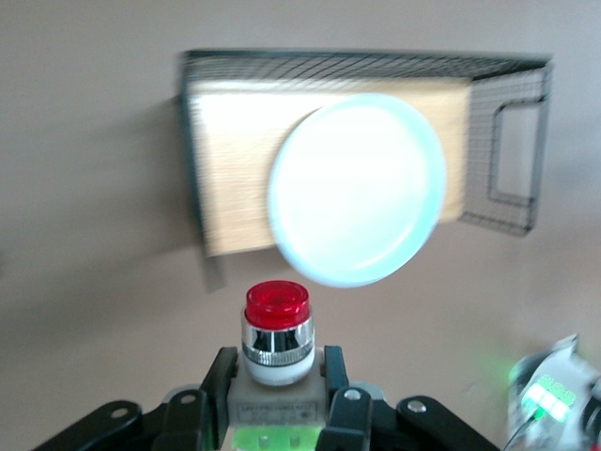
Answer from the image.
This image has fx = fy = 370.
<question>Which sits closer to the camera, the point at (266, 420) or the point at (435, 119), in this frame?</question>
<answer>the point at (266, 420)</answer>
<question>Looking at this photo, would you say the point at (69, 194) is nearer to the camera than the red button? Reply YES or NO.</question>
<answer>NO</answer>
<question>From the camera's point of view, which is nearer: the point at (497, 301) or the point at (100, 154)?</question>
<answer>the point at (100, 154)</answer>
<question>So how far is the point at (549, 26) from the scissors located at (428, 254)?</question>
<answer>I can't see the scissors here.</answer>
